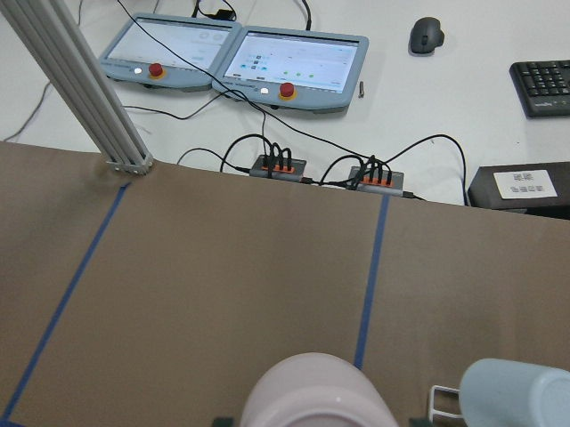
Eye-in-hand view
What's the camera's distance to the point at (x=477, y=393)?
About 35.6cm
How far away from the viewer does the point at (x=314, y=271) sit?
About 54.9cm
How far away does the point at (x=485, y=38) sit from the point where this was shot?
About 91.5cm
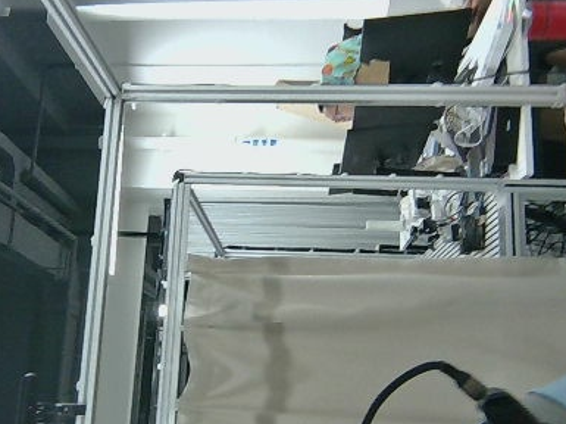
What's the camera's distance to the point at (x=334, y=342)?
About 187.7cm
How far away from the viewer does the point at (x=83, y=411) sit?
About 124.3cm
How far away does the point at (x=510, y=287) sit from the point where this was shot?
About 189.4cm
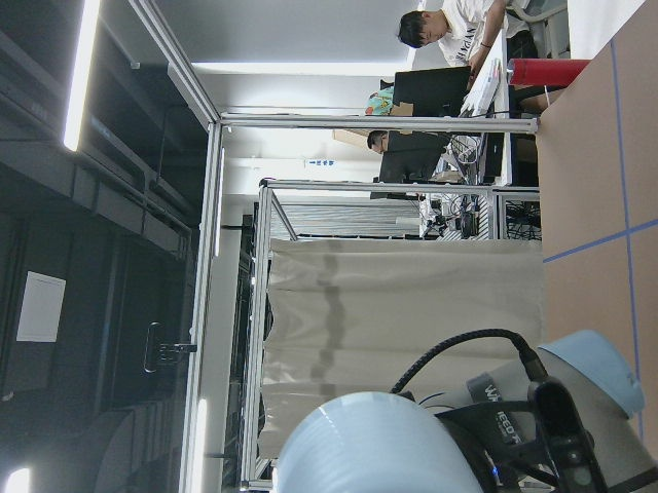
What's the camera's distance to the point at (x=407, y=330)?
About 183.2cm
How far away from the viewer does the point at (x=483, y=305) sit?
About 183.5cm
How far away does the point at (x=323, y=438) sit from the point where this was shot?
About 24.5cm
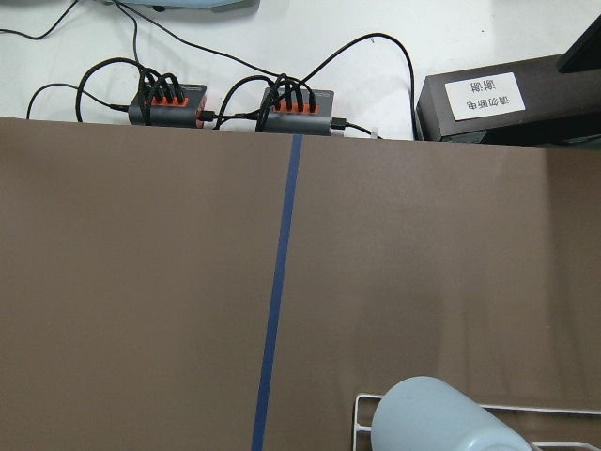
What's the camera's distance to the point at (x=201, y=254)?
About 43.6cm
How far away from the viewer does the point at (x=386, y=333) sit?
About 40.0cm
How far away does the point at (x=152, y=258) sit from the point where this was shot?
About 43.8cm
